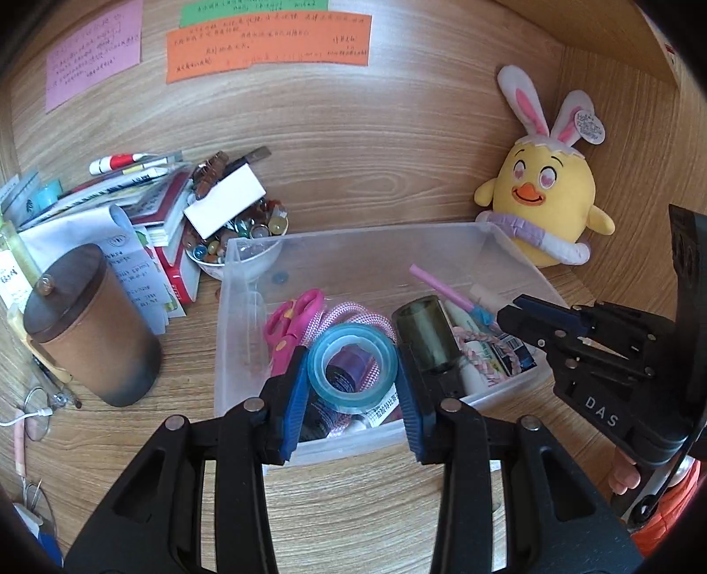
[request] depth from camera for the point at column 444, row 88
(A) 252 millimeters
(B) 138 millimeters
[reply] (A) 252 millimeters
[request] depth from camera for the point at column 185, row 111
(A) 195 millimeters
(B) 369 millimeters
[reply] (A) 195 millimeters
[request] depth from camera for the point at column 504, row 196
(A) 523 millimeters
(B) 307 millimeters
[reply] (B) 307 millimeters
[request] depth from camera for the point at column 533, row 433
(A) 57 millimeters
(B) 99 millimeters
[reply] (A) 57 millimeters
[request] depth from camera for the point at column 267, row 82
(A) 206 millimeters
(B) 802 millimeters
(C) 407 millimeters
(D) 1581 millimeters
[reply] (A) 206 millimeters
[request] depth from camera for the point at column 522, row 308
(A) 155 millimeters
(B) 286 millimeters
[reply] (A) 155 millimeters
